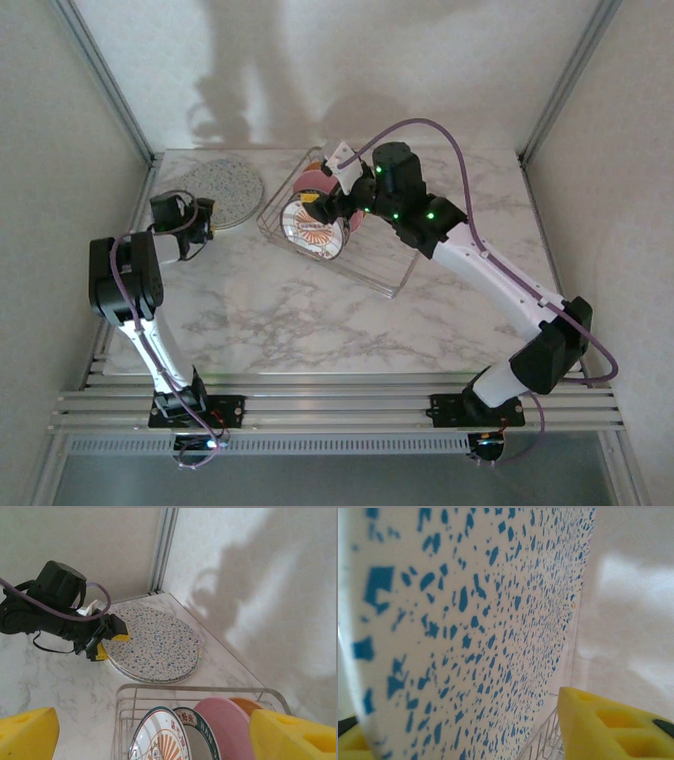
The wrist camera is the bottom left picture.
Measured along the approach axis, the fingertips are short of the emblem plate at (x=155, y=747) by 6.7 in.
